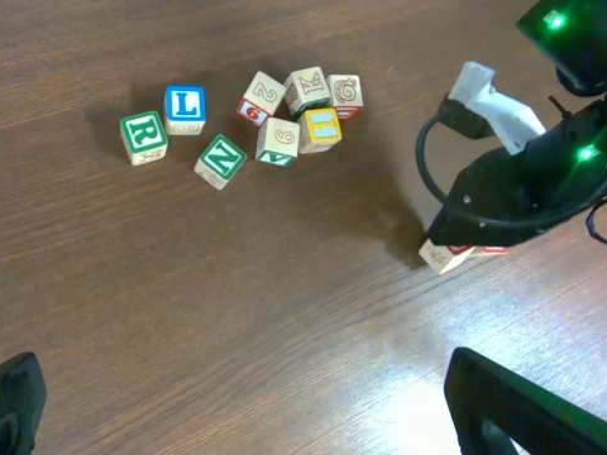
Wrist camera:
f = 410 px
Hey, can you tell me if the blue-faced cube at pixel <186, 103> is narrower than 2 cm?
A. No B. Yes
A
Is the neighbour cube at pixel <223, 158> narrow enough for the robot's fingers, which open to 5 cm?
A. No B. Yes
B
i want the neighbour cube at pixel <223, 158> where the blue-faced cube at pixel <186, 103> is. how far left/right, up/down and forward/back in camera terms?
A. 3.0 cm right; 4.5 cm up; 0.1 cm back B. 3.0 cm right; 4.5 cm down; 0.1 cm back C. 3.0 cm left; 4.5 cm up; 0.1 cm back D. 3.0 cm left; 4.5 cm down; 0.1 cm back
C
